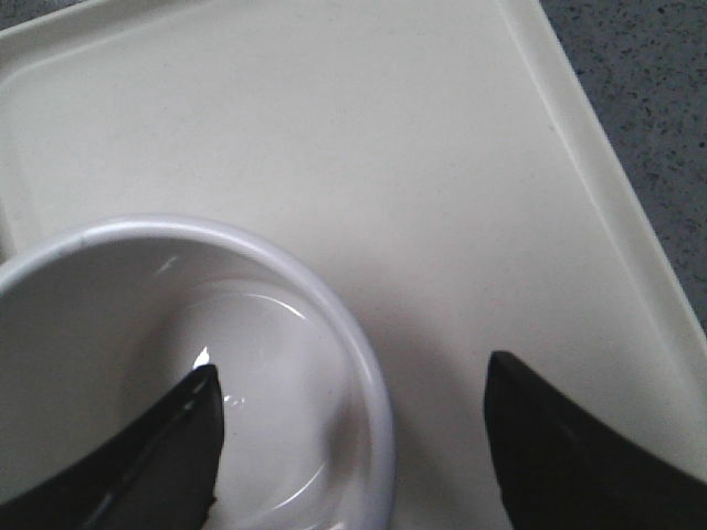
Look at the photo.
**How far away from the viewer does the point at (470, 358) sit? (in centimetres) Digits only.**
18.9

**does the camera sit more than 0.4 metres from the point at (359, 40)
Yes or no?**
no

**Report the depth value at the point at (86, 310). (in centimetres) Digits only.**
14.3

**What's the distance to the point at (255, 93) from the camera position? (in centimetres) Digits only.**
20.4

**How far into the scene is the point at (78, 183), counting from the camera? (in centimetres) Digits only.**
19.7

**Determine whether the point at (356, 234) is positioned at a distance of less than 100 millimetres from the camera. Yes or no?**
no

